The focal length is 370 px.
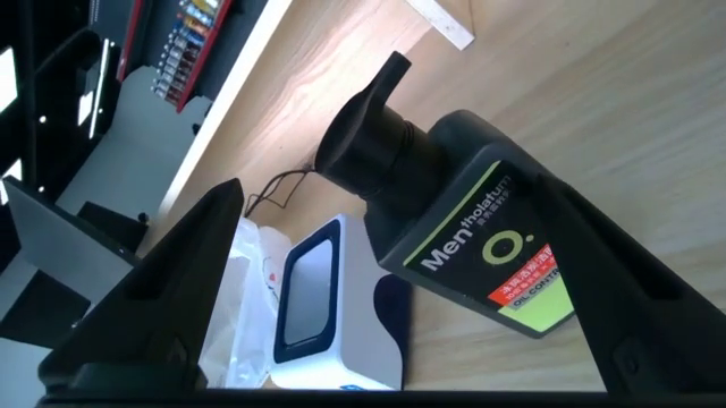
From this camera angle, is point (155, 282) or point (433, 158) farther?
point (433, 158)

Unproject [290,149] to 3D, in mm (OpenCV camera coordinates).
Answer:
(-131, -101, 670)

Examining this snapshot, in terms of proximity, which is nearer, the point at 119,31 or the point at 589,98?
the point at 589,98

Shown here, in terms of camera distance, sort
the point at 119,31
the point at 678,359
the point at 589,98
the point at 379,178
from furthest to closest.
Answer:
the point at 119,31 → the point at 589,98 → the point at 379,178 → the point at 678,359

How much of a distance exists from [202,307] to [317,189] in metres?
0.461

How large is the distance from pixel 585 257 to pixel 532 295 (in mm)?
70

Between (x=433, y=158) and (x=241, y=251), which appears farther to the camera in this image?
(x=241, y=251)

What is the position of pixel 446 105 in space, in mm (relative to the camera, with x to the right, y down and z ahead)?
(78, -93, 347)

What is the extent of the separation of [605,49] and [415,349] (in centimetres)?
22.1

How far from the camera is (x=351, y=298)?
0.743 feet

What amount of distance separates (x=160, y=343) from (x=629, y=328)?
9.1cm

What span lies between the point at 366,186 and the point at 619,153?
5.80 inches

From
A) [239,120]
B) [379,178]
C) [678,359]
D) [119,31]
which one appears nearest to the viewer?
[678,359]

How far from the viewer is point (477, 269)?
14.0 cm

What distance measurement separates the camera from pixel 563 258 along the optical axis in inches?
3.92

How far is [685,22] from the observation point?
190 millimetres

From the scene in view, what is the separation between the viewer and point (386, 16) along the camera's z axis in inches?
17.62

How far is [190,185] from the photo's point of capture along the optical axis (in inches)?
26.06

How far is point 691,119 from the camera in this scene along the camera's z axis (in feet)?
0.547

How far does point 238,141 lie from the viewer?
2.162ft

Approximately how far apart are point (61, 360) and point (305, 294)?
0.685 ft

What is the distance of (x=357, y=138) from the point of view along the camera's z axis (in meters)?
0.111

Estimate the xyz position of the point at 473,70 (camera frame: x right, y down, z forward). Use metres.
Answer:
(0.100, -0.121, 0.335)
